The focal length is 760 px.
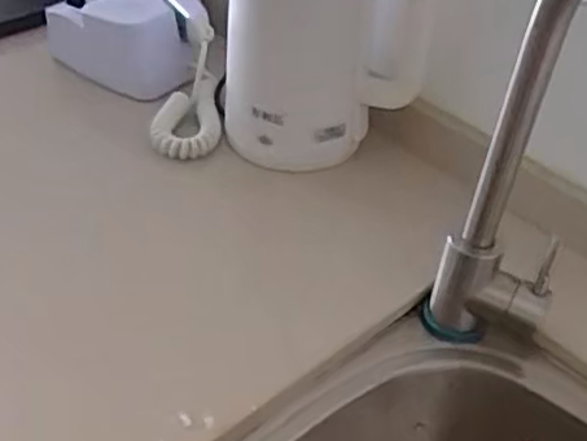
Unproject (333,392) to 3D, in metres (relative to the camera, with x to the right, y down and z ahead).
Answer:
(0.030, 0.128, 0.557)

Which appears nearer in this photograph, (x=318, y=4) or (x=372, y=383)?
(x=372, y=383)

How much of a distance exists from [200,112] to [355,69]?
0.17m

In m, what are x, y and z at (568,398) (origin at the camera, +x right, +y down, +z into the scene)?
(0.208, 0.135, 0.567)

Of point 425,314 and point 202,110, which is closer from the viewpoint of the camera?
point 425,314

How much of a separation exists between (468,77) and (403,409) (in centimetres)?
31.1

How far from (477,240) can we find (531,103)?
0.378 feet

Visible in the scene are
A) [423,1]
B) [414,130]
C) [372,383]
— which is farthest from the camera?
[414,130]

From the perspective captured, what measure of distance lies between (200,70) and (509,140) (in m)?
0.39

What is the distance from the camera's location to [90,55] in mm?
801

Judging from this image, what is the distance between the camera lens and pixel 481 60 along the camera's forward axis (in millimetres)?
691

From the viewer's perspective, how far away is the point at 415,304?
0.61 m

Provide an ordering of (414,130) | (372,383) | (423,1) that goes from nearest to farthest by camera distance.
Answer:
(372,383) → (423,1) → (414,130)

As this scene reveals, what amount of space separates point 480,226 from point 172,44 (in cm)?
40.1

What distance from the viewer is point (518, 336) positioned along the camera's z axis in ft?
1.86

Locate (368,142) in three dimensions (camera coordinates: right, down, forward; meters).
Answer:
(0.072, -0.074, 0.731)

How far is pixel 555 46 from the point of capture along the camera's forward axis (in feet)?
1.43

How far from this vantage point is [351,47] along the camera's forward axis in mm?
698

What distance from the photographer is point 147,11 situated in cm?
76.6

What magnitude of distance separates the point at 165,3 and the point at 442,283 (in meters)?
0.40

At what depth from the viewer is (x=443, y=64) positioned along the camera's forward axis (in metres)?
0.70

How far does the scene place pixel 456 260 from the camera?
1.826 ft
